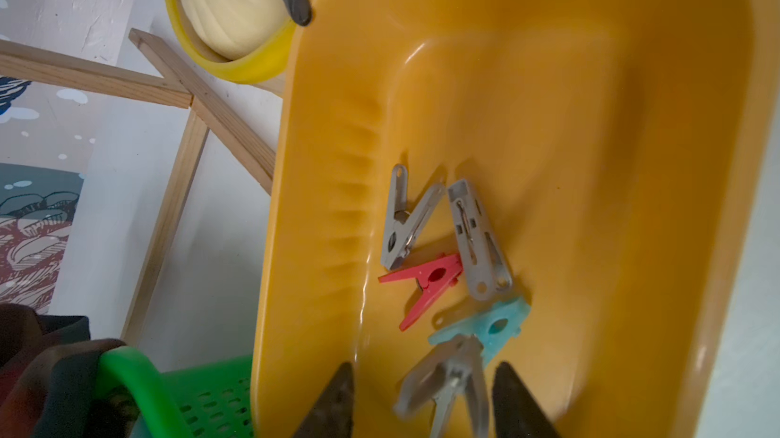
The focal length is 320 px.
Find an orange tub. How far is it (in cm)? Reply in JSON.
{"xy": [604, 113], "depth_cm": 14.1}
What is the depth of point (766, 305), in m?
0.118
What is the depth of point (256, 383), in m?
0.158
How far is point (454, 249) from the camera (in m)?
0.173
